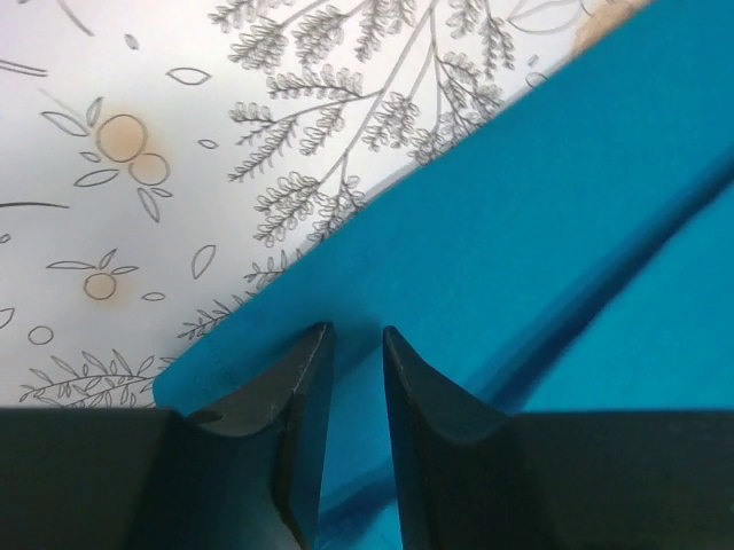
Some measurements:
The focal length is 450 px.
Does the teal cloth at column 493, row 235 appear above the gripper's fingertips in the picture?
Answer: Yes.
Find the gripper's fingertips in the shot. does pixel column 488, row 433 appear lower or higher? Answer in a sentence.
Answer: Pixel column 488, row 433 is lower in the shot.
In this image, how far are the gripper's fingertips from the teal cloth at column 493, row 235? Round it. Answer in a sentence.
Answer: From the end effector fingertips to the teal cloth at column 493, row 235 it is 6 cm.
